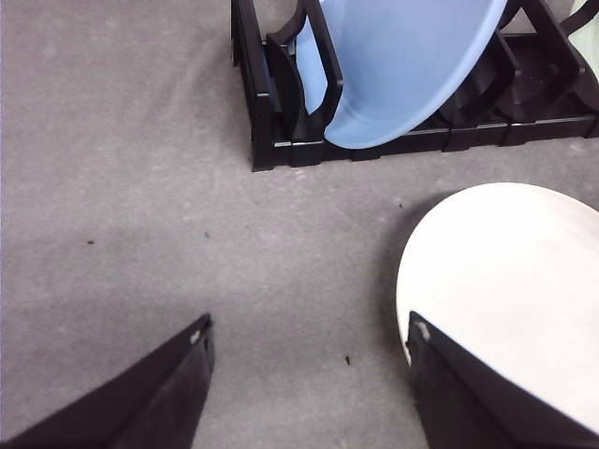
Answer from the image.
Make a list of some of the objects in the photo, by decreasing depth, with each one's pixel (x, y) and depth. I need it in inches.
1. black dish rack: [530, 82]; 15.7 in
2. white plate: [509, 272]; 12.2 in
3. white plate: [399, 61]; 11.3 in

